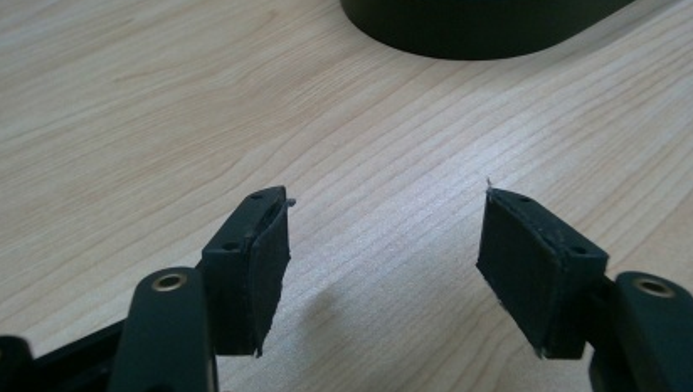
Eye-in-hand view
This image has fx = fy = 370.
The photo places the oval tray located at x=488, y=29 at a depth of 6.4 in.
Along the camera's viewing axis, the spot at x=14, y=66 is 8.5 in out.
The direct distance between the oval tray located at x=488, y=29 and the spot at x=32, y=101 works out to 9.3 in.
